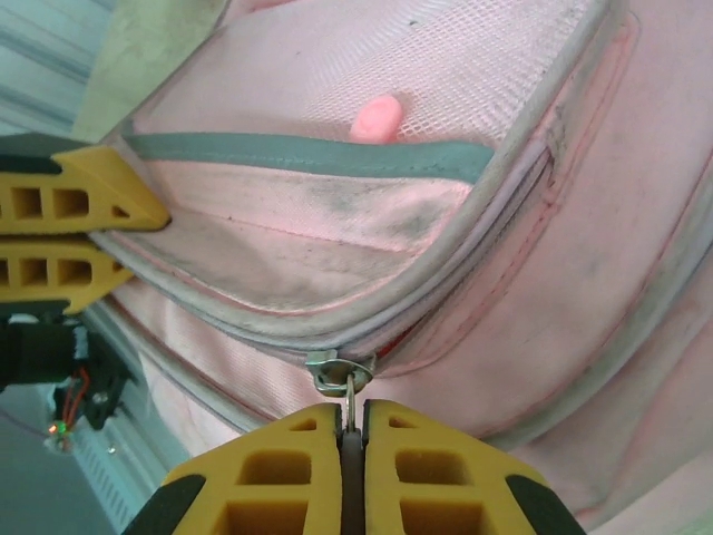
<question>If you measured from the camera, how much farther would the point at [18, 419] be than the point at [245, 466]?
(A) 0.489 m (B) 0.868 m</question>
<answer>(A)</answer>
